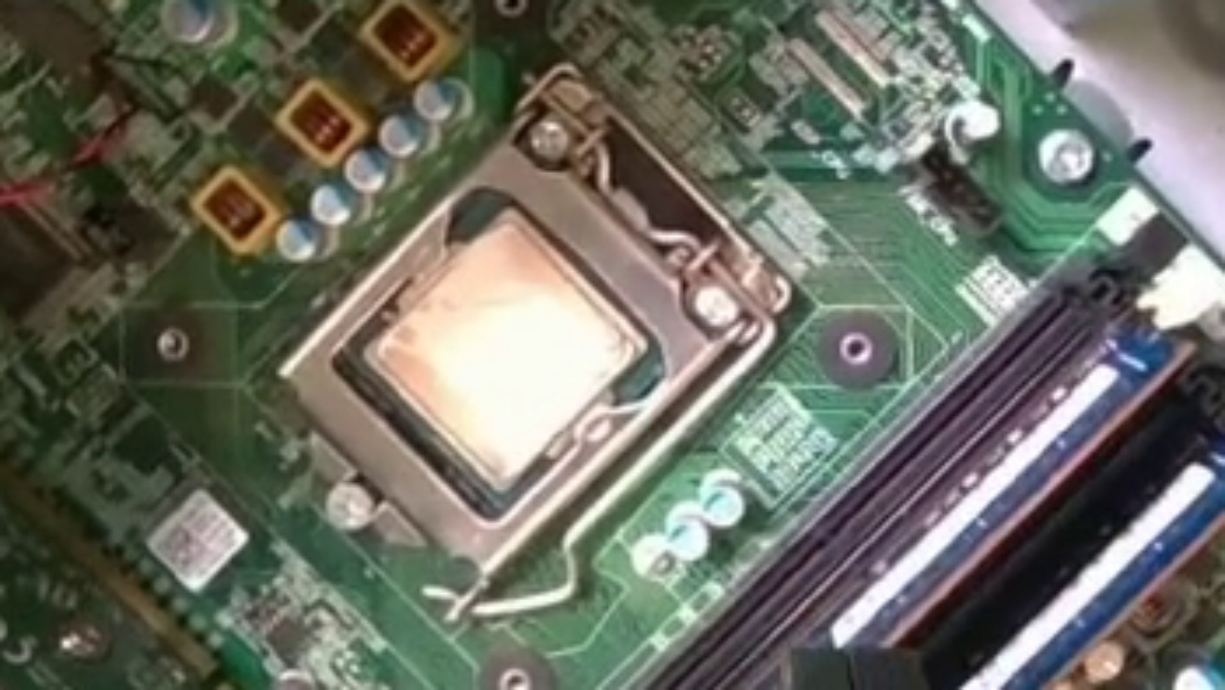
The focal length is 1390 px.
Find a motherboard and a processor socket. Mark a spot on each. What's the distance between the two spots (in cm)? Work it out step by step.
Motherboard: pixel (428, 264), depth ≈ 20.9 cm
Processor socket: pixel (575, 306), depth ≈ 20.8 cm
Difference in the image plane ≈ 2.3 cm
Depth difference = 20.9 - 20.8 = 0.1 cm
Distance = √(difference in the image plane² + depth difference²) = √(2.3² + 0.1²) = 2.3 cm
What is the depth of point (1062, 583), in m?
0.19
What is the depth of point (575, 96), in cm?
20.6
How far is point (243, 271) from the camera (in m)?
0.21
